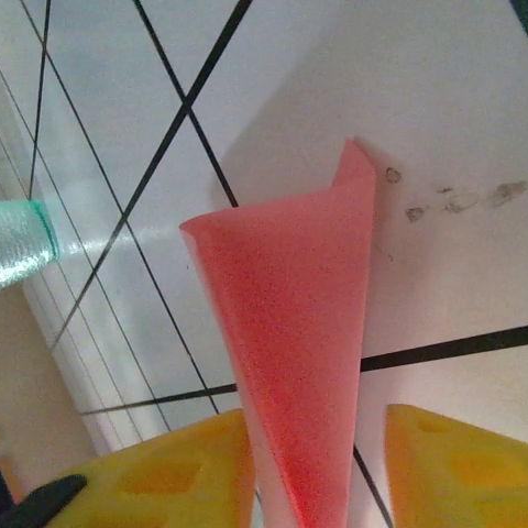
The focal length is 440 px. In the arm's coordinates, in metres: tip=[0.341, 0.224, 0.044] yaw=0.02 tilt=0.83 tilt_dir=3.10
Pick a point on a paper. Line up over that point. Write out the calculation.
Paper: at (298, 308)
Spot straight below the gripper: (319, 429)
Error right in the image ≈ -0.009 m
Error up in the image ≈ 0.024 m
Image right, in the arm's axes = (cos(yaw), sin(yaw)) = (cos(0.02), sin(0.02)) = (1.000, 0.020)
Image up, in the arm's axes = (-sin(yaw), cos(yaw)) = (-0.020, 1.000)
Move = error right * image right + error up * image up = -0.009 * (1.000, 0.020) + 0.024 * (-0.020, 1.000) = (-0.009, 0.024) m
New position = tip + move = (0.341, 0.224) + (-0.009, 0.024) = (0.332, 0.248) m
Length of the move = sqrt((-0.009)^2 + 0.024^2) = 0.026 m
Lined up before the move (within 0.02 m)? 0.026 >= 0.02, so no
